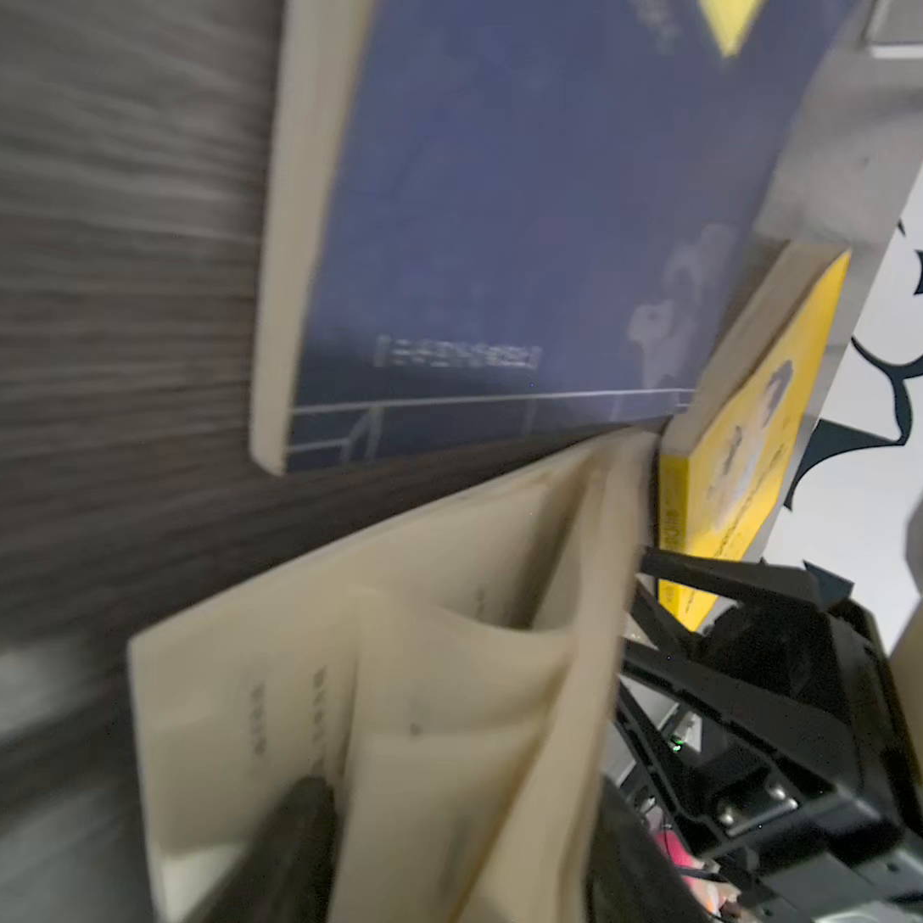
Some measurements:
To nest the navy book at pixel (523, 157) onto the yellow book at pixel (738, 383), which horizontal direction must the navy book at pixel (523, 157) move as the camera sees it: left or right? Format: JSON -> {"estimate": "right"}
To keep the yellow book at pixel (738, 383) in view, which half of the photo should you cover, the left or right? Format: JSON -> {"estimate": "left"}
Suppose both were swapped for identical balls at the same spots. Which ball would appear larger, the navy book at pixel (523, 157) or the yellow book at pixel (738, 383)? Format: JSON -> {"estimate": "the navy book"}
